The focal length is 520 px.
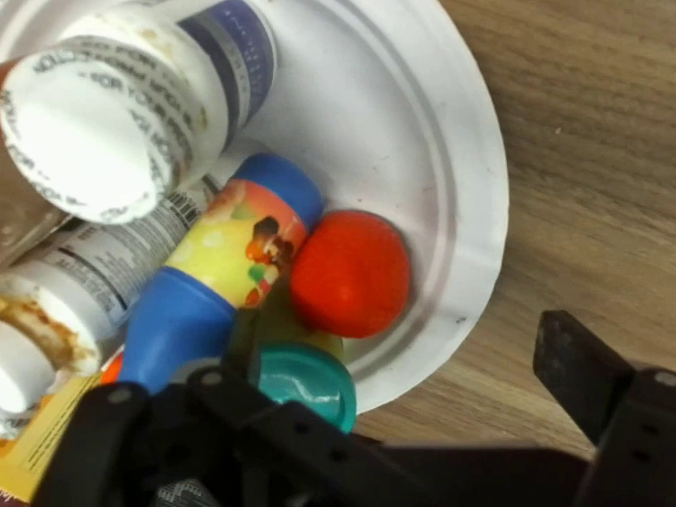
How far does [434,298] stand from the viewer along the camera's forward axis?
0.636 feet

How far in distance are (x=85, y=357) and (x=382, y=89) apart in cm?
12.6

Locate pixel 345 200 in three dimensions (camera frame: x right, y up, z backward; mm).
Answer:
(3, 20, -197)

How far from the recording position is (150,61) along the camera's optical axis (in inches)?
4.31

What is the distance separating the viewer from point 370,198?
19.4 cm

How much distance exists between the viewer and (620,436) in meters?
0.092

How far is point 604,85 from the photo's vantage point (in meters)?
0.166

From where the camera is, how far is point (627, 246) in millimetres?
193

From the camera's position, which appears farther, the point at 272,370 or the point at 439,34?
the point at 272,370

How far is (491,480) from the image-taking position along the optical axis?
0.089 meters

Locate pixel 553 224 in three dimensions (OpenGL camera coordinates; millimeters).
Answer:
(77, 10, -192)

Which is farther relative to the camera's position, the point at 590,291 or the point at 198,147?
the point at 590,291

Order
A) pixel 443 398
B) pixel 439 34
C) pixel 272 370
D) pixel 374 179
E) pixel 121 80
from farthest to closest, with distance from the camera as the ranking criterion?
1. pixel 443 398
2. pixel 374 179
3. pixel 272 370
4. pixel 439 34
5. pixel 121 80

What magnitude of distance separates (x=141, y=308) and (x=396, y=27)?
109mm

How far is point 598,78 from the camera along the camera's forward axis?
0.165 m

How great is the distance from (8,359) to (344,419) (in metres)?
0.106

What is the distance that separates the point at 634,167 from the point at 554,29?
5.4cm

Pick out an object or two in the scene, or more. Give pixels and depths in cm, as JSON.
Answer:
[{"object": "white plate", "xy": [476, 183], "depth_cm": 16.6}, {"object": "teal-lidded container", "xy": [308, 383], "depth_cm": 17.3}, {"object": "orange toy", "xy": [350, 274], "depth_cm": 17.0}, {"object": "bluish label", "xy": [243, 56], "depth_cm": 14.0}]
